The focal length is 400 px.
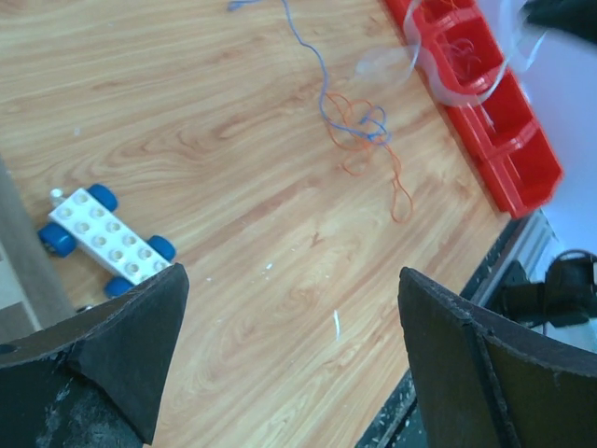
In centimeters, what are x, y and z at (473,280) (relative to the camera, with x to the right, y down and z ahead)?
(28.1, 9.1, 64.8)

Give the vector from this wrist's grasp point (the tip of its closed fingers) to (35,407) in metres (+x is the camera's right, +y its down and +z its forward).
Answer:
(-0.038, 0.010, -0.088)

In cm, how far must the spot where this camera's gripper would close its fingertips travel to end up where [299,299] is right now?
29.6

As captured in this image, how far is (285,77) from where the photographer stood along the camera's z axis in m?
0.52

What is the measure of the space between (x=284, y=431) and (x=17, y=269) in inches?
10.64

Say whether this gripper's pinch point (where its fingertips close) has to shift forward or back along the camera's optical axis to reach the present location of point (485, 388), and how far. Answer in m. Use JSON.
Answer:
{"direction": "back", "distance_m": 0.067}

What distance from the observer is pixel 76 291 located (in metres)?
0.31

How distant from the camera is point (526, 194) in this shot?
767mm

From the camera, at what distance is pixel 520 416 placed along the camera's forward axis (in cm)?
6.9

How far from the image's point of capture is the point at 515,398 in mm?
71

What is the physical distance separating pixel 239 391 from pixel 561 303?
18.82 inches

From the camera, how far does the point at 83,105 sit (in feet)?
1.18

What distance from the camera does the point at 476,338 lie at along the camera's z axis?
0.09 meters

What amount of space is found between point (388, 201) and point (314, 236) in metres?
0.15

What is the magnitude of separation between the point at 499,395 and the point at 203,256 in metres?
0.34

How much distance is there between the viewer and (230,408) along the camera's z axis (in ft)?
1.19

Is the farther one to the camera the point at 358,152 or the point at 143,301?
the point at 358,152

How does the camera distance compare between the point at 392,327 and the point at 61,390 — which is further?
the point at 392,327

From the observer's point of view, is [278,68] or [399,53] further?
[399,53]

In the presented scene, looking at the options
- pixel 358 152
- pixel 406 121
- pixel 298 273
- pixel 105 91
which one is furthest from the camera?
pixel 406 121

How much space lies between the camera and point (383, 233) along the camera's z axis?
1.802 ft

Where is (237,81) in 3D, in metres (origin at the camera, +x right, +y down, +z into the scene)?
(-0.072, -0.166, 0.471)

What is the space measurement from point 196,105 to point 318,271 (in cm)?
22.6

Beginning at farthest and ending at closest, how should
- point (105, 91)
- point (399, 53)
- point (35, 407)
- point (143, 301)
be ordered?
1. point (399, 53)
2. point (105, 91)
3. point (143, 301)
4. point (35, 407)

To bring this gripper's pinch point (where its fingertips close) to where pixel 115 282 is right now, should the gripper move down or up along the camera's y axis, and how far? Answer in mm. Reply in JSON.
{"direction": "down", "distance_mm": 27}

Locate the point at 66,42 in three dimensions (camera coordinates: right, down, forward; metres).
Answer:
(-0.212, -0.166, 0.365)

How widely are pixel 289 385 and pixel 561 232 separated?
0.75 m
